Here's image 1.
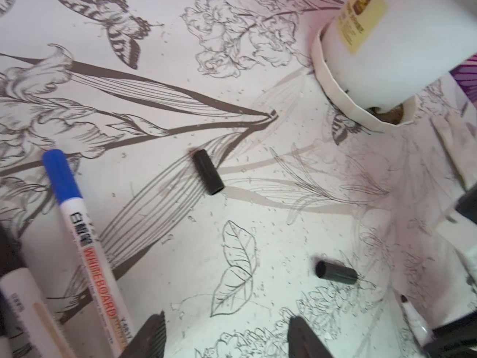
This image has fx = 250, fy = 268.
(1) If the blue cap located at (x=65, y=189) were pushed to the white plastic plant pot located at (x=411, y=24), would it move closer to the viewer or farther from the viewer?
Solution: Farther
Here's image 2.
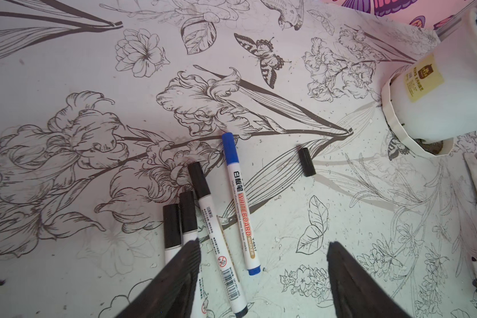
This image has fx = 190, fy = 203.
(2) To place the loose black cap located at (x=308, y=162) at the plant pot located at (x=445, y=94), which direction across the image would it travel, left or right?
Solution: Right
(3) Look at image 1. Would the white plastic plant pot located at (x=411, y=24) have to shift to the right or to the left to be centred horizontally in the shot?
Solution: Left
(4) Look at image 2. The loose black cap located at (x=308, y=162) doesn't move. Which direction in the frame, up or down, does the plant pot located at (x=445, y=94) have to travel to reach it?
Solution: Down
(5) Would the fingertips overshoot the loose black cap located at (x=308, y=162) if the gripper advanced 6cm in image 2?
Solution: No
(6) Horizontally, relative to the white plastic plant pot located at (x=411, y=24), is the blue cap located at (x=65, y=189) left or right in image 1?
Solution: Left
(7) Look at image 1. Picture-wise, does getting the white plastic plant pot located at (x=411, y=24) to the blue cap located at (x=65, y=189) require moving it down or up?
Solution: Down
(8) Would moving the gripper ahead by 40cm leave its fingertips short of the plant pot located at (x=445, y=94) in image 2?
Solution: No
